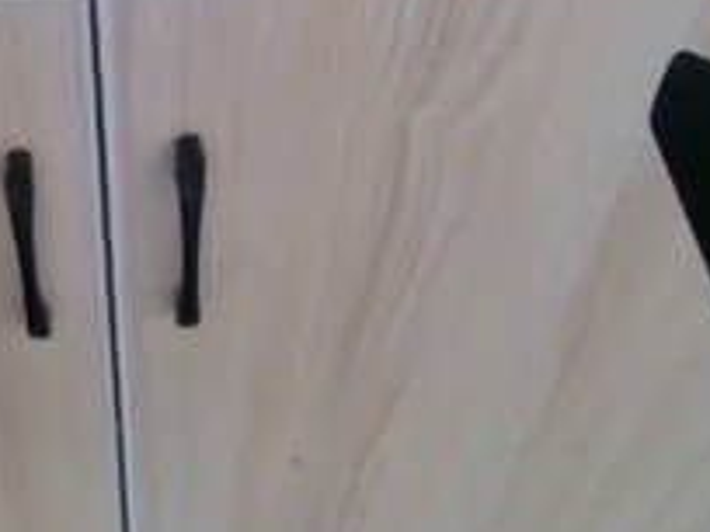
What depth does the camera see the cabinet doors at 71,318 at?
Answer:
24.2 inches
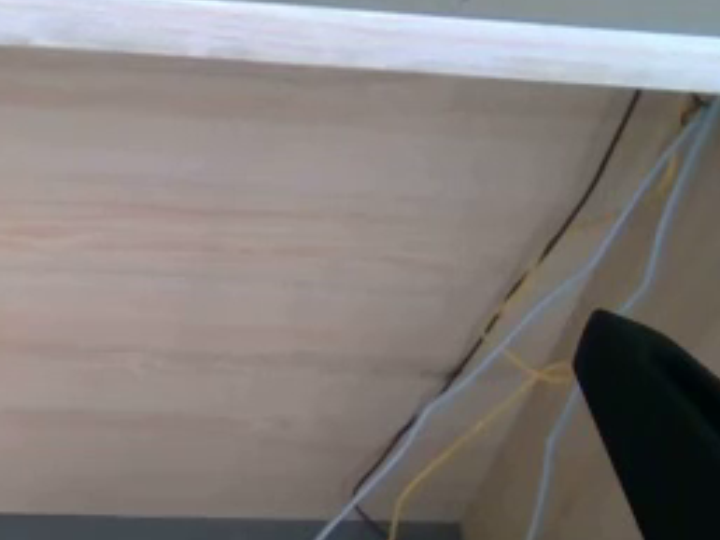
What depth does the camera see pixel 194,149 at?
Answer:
33.9 inches
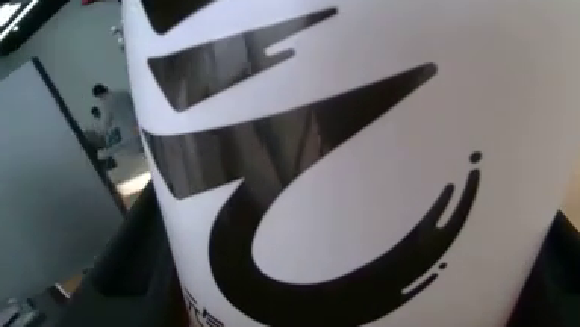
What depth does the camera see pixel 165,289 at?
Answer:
3.2 inches
